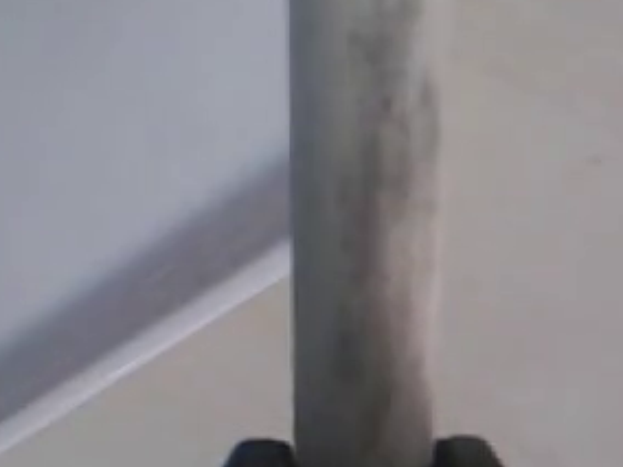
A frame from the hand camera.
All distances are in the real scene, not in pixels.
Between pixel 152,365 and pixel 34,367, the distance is 2.8 cm.
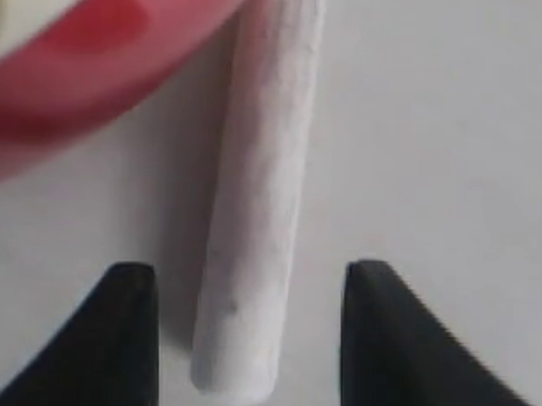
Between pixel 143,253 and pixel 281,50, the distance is 4.3 cm.
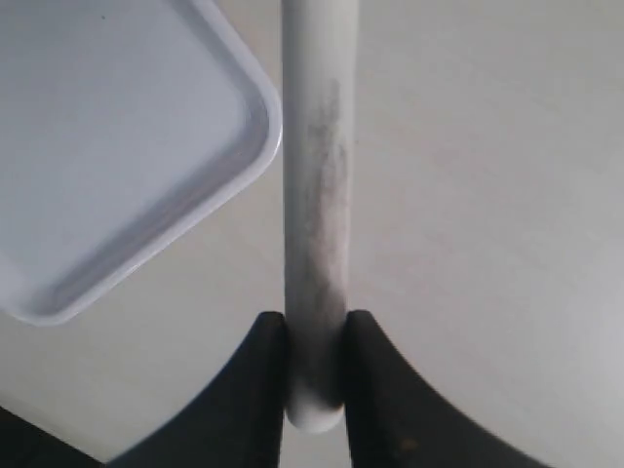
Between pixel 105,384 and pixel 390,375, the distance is 24.8 cm.
